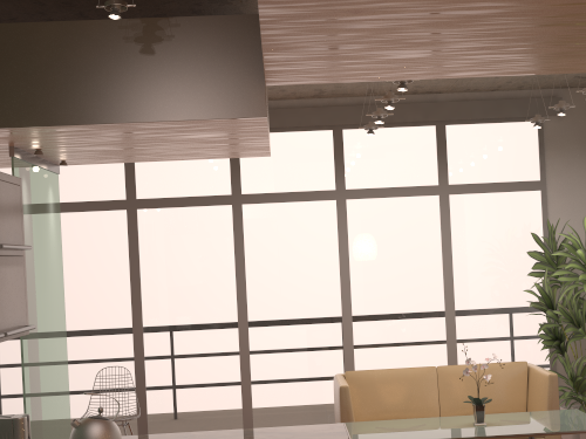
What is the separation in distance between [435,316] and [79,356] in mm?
3492

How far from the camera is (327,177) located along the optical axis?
1017 cm

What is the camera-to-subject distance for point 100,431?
5.17 meters

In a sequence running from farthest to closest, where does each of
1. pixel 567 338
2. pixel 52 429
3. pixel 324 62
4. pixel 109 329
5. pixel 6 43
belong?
pixel 109 329, pixel 567 338, pixel 52 429, pixel 6 43, pixel 324 62

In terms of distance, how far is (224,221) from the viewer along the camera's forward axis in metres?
10.1

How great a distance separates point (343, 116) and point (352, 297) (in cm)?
178

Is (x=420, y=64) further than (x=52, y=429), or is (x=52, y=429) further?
(x=52, y=429)

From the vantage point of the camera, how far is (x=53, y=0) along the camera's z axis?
612 centimetres

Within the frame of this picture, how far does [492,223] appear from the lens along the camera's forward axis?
10.2m

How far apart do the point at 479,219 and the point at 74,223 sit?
3963 millimetres

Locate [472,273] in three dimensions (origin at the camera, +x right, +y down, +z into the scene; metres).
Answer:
(1.78, 0.53, 10.14)

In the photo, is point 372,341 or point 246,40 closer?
point 246,40

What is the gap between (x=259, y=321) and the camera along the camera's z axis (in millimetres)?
10102

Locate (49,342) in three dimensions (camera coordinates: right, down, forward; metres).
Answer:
(-1.69, 0.86, 7.25)

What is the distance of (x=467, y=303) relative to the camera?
10133 millimetres

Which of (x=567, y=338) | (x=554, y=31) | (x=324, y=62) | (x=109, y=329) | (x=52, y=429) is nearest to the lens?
(x=554, y=31)

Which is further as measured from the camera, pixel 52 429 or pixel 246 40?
pixel 52 429

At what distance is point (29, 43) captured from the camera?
5.76 m

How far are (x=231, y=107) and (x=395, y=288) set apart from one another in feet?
15.6

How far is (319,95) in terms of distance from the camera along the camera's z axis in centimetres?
1001

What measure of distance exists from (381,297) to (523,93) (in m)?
2.48

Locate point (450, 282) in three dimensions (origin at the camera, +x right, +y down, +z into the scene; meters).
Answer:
(1.56, 0.63, 10.14)

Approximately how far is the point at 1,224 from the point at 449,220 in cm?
623
